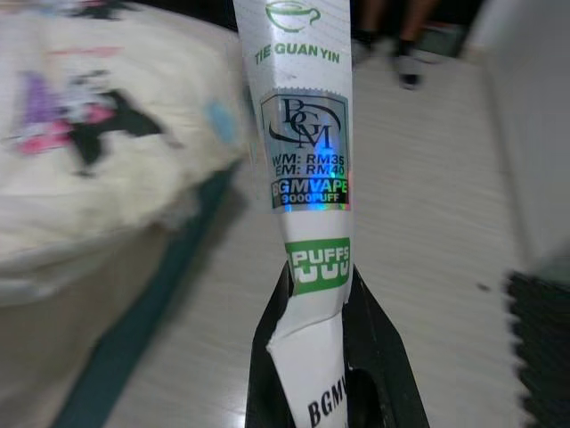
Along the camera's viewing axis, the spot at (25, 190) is 40 cm out.
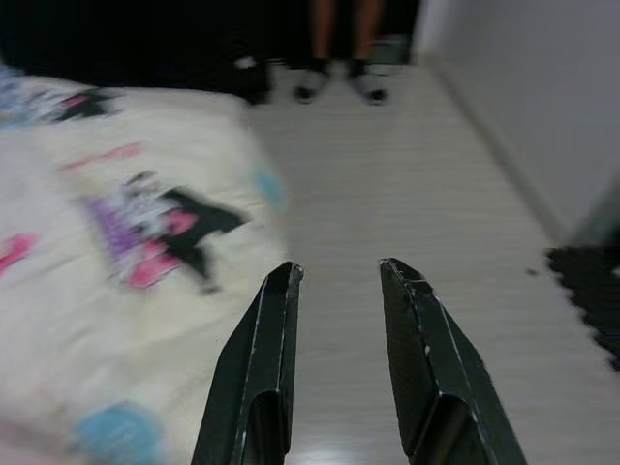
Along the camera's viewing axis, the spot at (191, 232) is 51 cm out.
